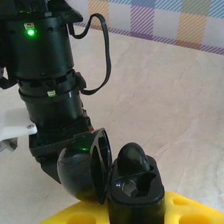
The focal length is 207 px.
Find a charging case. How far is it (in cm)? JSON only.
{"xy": [134, 210], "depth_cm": 6.3}
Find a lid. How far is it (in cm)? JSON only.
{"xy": [83, 171], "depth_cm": 6.6}
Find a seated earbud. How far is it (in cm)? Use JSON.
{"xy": [134, 157], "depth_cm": 8.8}
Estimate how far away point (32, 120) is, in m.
0.215
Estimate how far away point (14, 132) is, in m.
0.205
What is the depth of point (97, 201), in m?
0.071
